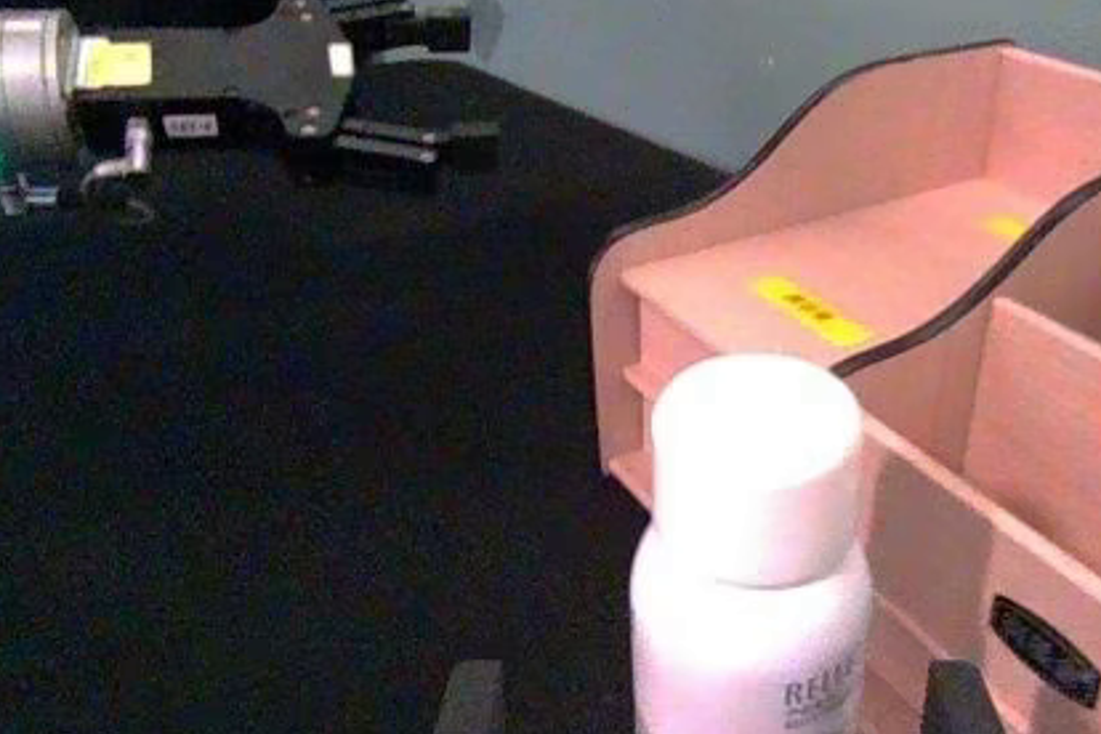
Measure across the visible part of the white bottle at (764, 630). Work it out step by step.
Physical span ≈ 4.0 cm
Endpoints: (634, 630), (865, 630)
Apparent span = 865 - 634 = 231 px
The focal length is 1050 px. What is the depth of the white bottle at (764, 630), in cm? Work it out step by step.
Depth = focal length × physical span / apparent span = 1050 × 4.0 / 231 = 18.2 cm
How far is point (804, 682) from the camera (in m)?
0.178
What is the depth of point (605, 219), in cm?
61.4
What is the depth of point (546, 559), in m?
0.358
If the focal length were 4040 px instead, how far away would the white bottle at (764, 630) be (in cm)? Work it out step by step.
Depth = focal length × physical span / apparent span = 4040 × 4.0 / 231 = 70.0 cm
